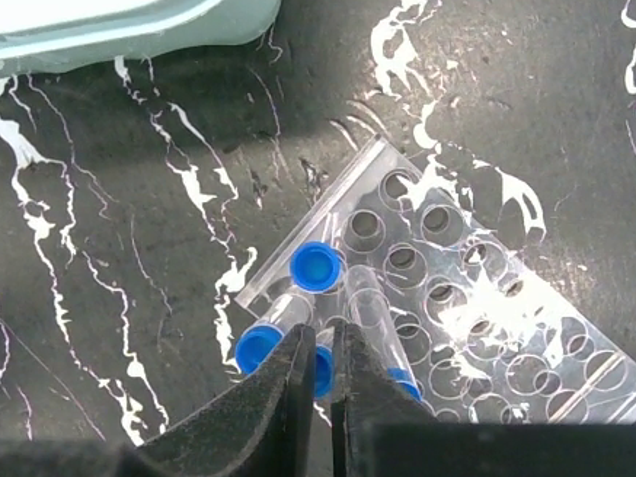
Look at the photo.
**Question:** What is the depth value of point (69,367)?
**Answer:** 265 mm

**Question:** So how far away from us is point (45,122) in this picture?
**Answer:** 254 mm

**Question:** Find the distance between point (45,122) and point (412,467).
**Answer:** 253 mm

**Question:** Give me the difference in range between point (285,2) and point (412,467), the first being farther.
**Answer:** 205 mm

